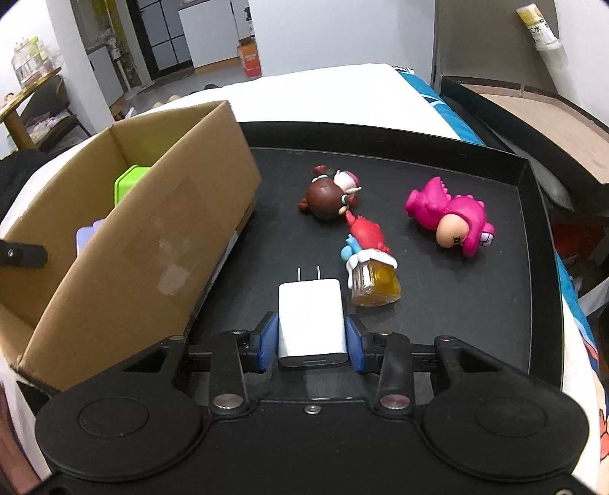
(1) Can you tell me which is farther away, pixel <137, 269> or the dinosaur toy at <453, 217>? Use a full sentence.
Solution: Between the dinosaur toy at <453, 217> and pixel <137, 269>, the one that lies farther from the camera is the dinosaur toy at <453, 217>.
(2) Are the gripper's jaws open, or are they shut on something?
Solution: Closed on a white plug
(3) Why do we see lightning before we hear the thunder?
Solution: Light travels much faster than sound, so the flash reaches us first.
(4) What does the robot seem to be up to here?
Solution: It seems to be picking up items from the tray, perhaps to put them in the cardboard box.
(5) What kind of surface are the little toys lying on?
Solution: They are lying on a black tray with raised edges.
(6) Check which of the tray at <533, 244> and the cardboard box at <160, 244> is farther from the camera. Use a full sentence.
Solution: When the tray at <533, 244> and the cardboard box at <160, 244> are compared by camera distance, the farther is the tray.
